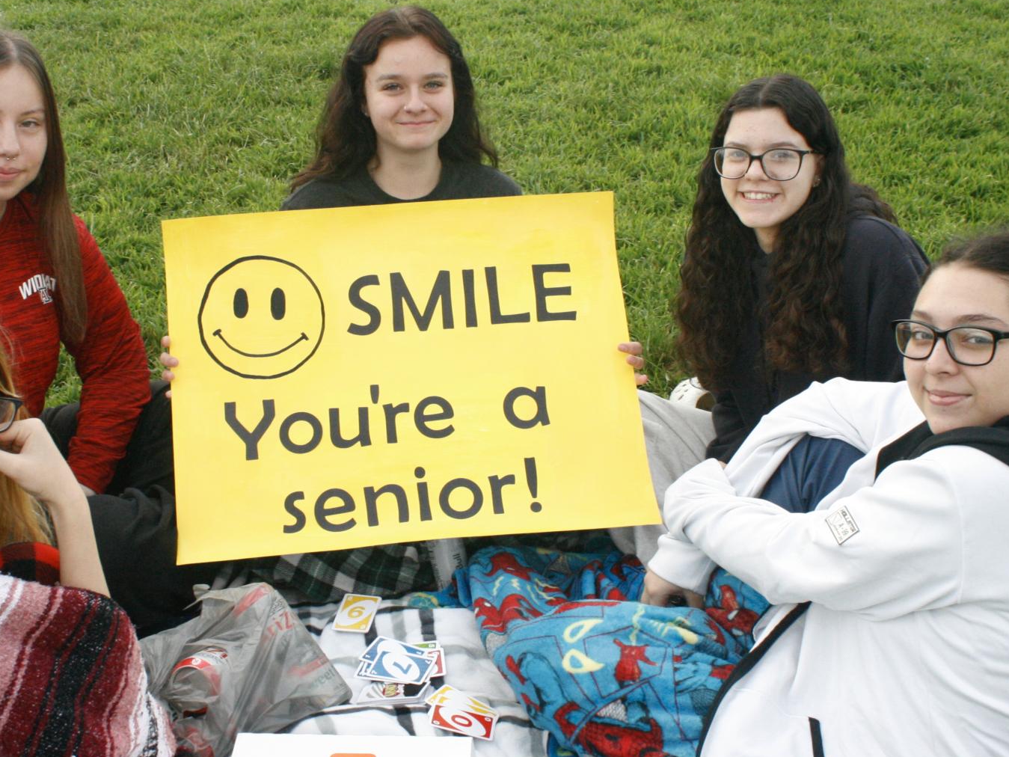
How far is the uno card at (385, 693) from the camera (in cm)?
291.8
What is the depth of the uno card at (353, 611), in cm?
322.7
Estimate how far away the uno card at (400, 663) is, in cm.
298.6
